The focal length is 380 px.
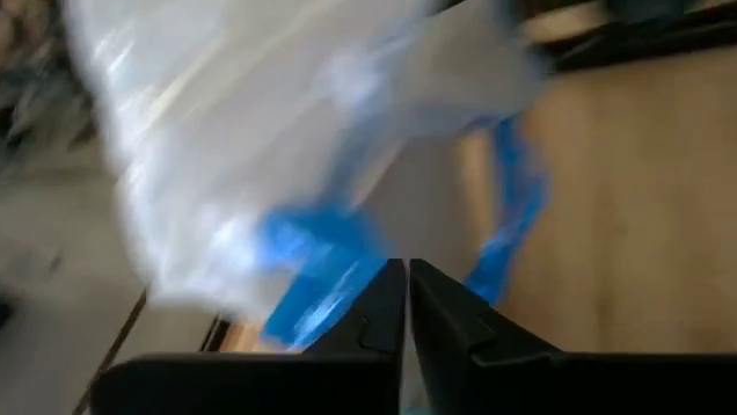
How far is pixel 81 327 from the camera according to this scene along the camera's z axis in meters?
2.020

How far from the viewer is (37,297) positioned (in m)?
2.356

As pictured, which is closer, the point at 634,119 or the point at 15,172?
the point at 634,119

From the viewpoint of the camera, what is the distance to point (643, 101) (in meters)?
0.508

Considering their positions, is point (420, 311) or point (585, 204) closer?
point (420, 311)

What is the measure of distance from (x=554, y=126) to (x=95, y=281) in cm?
259.8

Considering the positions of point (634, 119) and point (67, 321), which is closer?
point (634, 119)

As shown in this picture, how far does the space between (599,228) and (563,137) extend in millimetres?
158

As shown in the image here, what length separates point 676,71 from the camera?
517mm

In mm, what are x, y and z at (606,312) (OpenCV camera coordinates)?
(243, 107, 377)

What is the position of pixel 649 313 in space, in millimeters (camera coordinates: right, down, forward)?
(276, 104, 362)

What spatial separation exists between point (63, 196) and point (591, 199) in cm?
385.9

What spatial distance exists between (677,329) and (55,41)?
4.189 metres

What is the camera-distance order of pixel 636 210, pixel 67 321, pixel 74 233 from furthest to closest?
1. pixel 74 233
2. pixel 67 321
3. pixel 636 210

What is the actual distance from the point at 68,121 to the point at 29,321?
2673mm

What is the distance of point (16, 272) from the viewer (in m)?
2.639

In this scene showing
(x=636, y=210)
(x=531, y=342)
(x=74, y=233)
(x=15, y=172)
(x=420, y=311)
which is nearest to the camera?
(x=531, y=342)

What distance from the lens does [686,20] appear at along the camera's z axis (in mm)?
534

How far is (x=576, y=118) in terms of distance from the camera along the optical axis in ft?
1.763

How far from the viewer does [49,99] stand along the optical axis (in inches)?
151.27

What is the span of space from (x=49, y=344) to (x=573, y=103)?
2.686 meters

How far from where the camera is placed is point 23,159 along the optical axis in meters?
3.950

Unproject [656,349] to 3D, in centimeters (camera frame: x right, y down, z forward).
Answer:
(26.8, 13.2, 34.2)
